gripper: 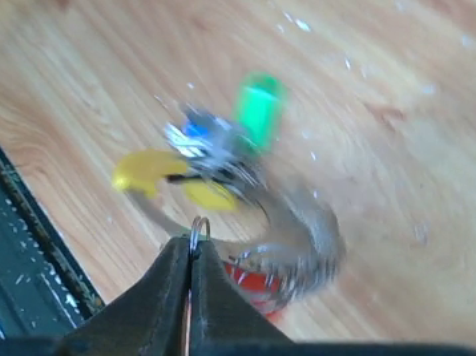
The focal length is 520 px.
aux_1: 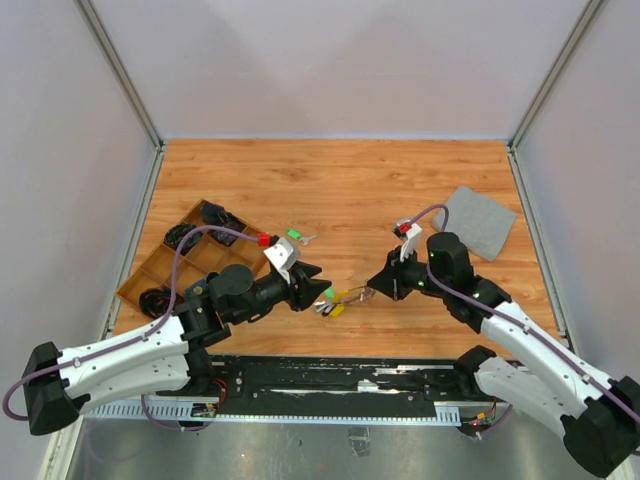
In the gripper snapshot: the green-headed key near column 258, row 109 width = 29 mm
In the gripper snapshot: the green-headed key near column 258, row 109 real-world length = 44 mm
